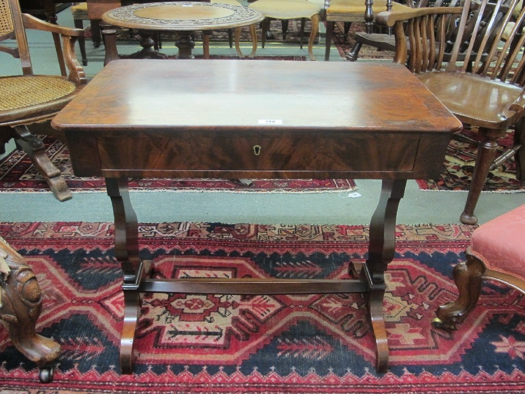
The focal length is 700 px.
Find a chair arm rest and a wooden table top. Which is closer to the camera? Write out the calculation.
Chair arm rest: at (413, 13), depth ≈ 238.0 cm
Wooden table top: at (257, 97), depth ≈ 167.0 cm
Depths: 167.0 < 238.0
Closer: wooden table top
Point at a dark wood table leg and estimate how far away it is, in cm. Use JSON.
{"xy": [127, 264], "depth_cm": 182.2}
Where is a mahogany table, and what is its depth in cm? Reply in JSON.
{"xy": [254, 148], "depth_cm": 155.0}
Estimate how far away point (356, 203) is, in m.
2.504
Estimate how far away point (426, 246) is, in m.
2.246
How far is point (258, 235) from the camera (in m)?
2.295
